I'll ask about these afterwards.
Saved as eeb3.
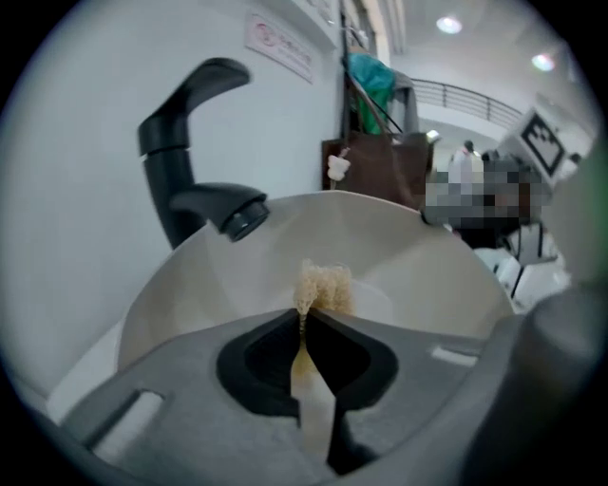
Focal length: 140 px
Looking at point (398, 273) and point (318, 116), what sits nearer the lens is point (398, 273).
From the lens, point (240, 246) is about 5 inches away.
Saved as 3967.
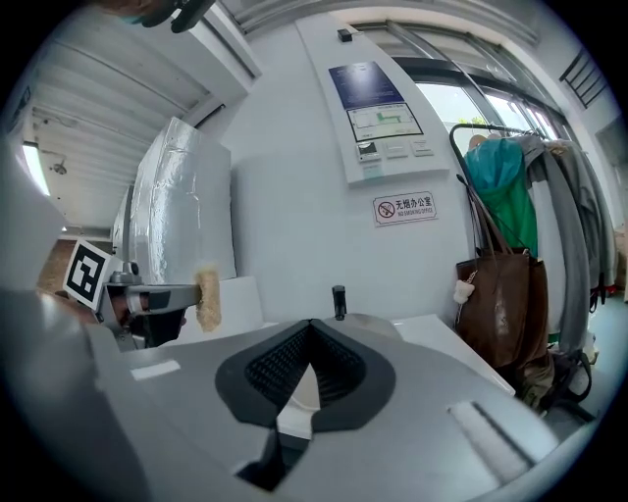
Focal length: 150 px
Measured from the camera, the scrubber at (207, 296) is 7 inches away.
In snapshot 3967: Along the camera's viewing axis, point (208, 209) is 21 inches out.
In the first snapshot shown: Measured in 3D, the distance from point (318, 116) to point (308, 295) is 21 inches.
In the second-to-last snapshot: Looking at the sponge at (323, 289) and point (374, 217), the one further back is point (374, 217).
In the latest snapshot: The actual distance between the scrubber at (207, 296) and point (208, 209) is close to 21 inches.
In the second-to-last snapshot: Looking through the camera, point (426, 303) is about 5 inches away.
